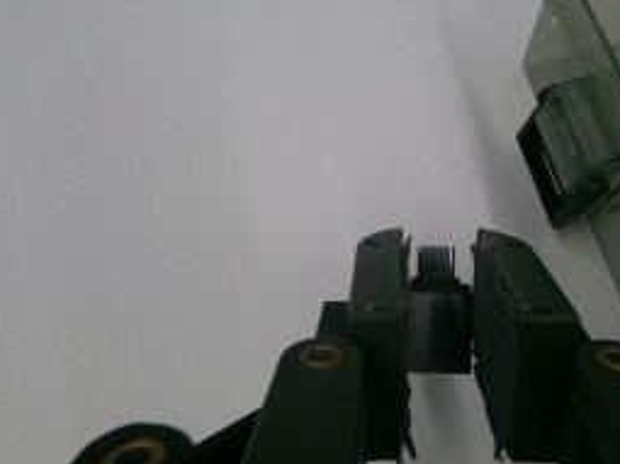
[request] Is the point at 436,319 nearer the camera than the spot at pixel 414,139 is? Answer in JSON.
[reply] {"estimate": true}
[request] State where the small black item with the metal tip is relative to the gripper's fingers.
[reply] Between the two fingers
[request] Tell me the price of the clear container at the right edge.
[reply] I can't tell its price from the photo.
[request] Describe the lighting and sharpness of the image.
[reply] Dim and slightly blurry
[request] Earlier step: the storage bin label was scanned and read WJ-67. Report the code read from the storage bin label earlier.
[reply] WJ-67
